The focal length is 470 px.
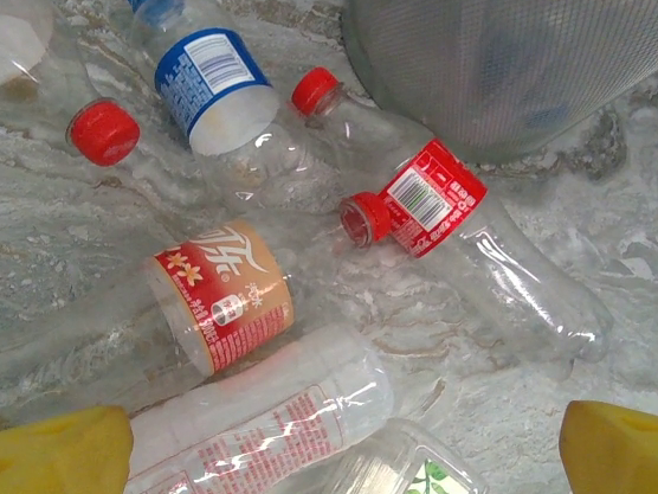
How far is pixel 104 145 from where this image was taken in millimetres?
228

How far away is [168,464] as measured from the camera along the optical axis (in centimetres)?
17.4

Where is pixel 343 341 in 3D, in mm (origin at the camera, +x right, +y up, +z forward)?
(7, -43, 211)

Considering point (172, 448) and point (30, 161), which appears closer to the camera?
point (172, 448)

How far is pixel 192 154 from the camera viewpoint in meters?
0.28

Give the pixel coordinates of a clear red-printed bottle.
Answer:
[260, 425]

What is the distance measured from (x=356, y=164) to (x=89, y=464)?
249 millimetres

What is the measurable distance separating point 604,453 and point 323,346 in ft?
0.47

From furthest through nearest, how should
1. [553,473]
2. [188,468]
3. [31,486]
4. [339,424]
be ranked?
1. [553,473]
2. [339,424]
3. [188,468]
4. [31,486]

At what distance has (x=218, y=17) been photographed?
26.5cm

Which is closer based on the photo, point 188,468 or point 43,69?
point 188,468

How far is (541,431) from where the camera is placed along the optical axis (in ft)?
0.97

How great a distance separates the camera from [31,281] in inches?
9.03

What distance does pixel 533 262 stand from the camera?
27.4 cm

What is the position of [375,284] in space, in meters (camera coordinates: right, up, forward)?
(0.030, -0.024, 0.294)

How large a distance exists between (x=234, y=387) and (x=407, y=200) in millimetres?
138

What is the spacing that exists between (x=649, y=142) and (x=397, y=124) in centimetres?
33.6

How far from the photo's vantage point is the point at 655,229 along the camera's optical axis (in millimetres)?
414
